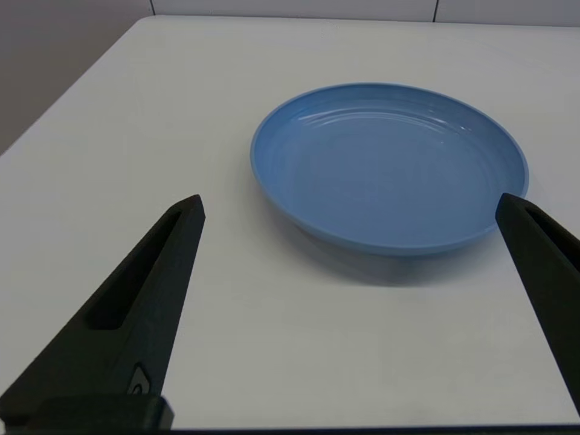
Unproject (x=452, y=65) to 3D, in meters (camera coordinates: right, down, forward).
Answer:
(0.194, -0.181, 0.447)

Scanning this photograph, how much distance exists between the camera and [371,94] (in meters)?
0.352

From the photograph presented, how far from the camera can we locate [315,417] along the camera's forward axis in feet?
0.592

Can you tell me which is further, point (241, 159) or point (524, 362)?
point (241, 159)

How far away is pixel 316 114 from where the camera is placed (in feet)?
1.130

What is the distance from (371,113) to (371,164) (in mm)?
69

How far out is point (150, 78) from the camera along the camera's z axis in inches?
17.35

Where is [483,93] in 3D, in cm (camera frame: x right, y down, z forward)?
(20.6, -13.2, 39.7)

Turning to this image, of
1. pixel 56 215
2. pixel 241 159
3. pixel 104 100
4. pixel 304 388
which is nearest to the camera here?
pixel 304 388

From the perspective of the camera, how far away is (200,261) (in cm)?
25.2

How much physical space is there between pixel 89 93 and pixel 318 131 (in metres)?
0.249

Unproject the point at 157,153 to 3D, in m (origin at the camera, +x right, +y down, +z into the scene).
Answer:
(-0.109, -0.053, 0.338)

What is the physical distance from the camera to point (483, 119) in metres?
0.311

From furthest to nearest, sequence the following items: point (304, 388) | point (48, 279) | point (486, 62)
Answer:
1. point (486, 62)
2. point (48, 279)
3. point (304, 388)

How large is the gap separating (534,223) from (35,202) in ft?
1.054

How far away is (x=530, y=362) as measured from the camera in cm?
19.1

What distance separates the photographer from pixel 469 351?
0.648ft

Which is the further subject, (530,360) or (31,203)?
(31,203)

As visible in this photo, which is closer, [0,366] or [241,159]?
[0,366]

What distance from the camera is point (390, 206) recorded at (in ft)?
0.895

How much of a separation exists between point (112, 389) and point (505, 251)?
247mm

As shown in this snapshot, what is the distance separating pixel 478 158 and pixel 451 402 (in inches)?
7.78

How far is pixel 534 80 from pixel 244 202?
362 mm
